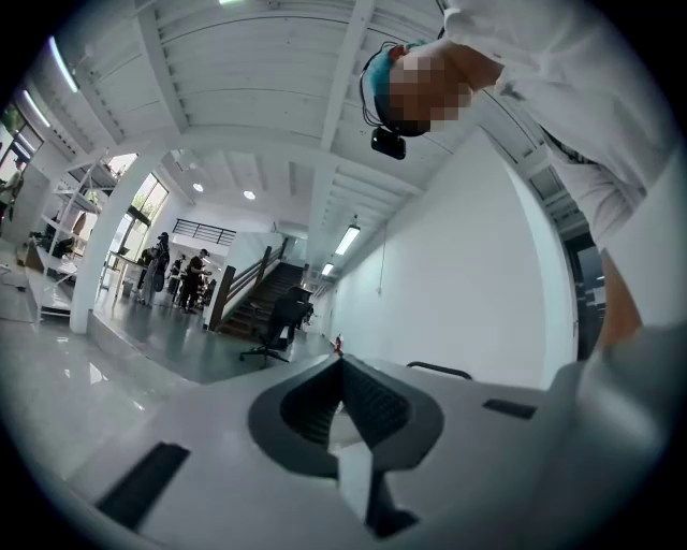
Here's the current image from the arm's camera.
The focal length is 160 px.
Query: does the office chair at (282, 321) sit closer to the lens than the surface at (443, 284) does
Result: Nope
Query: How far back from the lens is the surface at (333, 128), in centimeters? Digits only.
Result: 120.4
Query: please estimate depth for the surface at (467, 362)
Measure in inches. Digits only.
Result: 32.1
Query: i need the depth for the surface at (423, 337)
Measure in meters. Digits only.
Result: 1.285
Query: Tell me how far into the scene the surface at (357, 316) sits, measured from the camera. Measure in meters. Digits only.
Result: 3.041
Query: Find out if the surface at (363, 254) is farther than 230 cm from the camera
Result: Yep
